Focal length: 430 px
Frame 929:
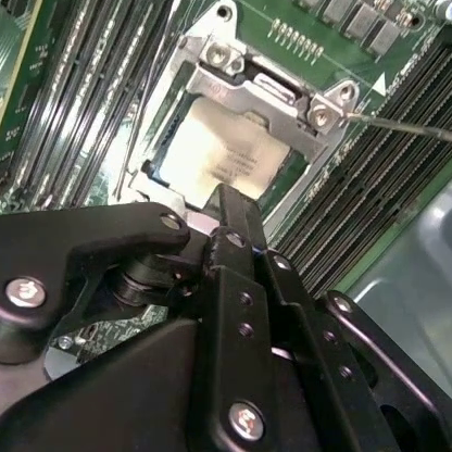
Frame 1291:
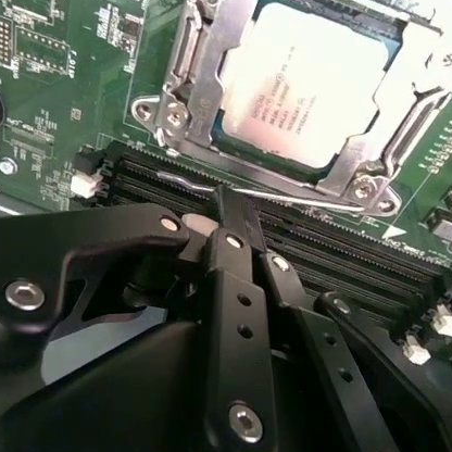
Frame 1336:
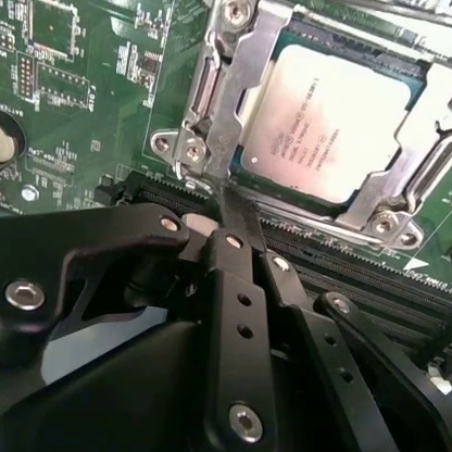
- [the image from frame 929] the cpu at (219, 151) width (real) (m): 0.04
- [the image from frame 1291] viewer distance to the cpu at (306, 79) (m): 0.13
